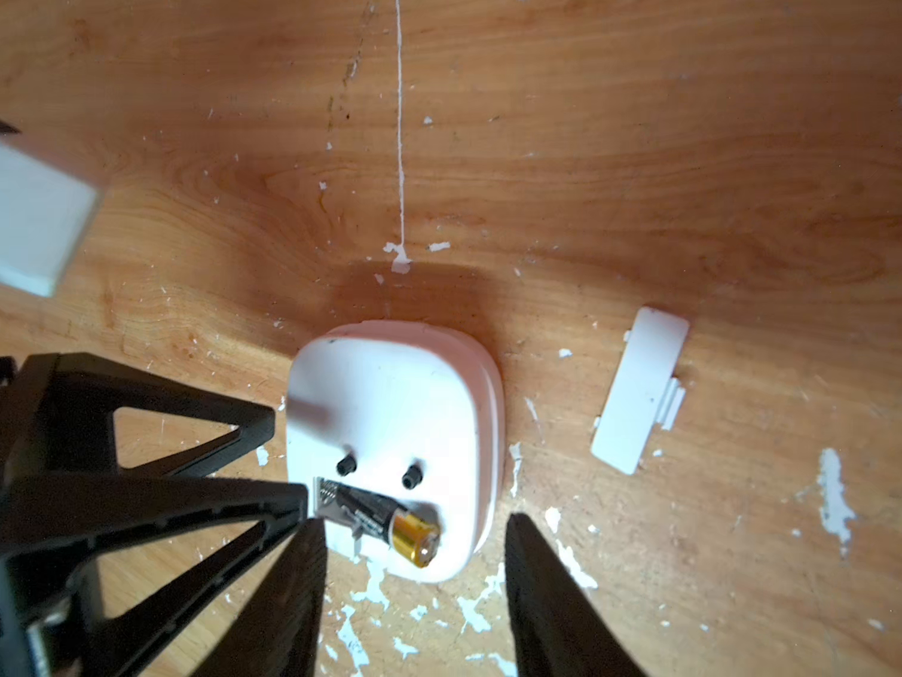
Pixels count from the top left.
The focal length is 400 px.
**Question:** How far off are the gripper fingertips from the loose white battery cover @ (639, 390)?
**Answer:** Close to 0.102 meters.

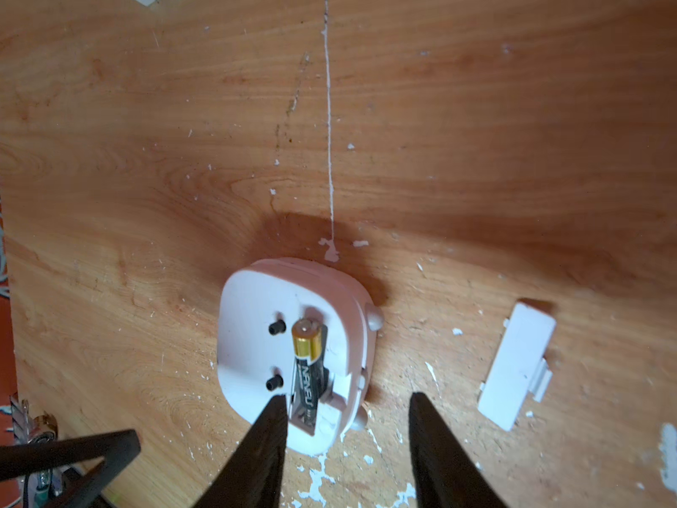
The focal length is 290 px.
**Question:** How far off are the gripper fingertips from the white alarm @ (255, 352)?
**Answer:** Close to 0.089 meters.

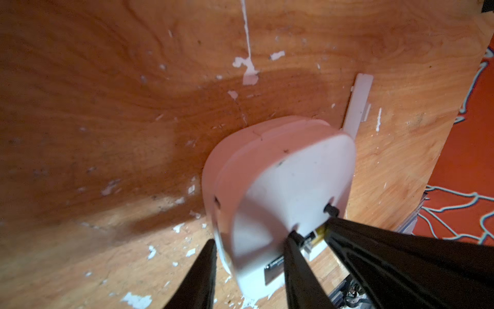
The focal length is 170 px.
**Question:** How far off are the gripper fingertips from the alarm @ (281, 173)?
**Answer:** Close to 0.048 meters.

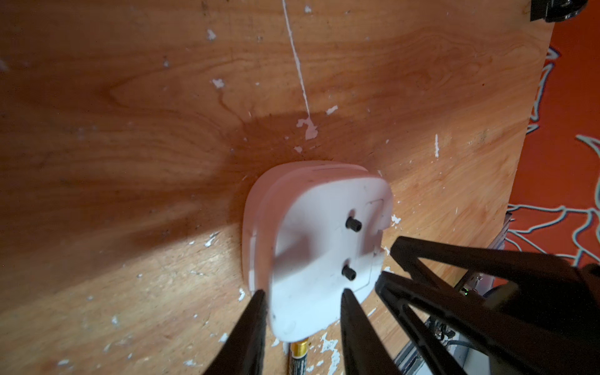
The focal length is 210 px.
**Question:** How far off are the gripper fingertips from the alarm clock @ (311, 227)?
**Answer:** Close to 0.030 meters.

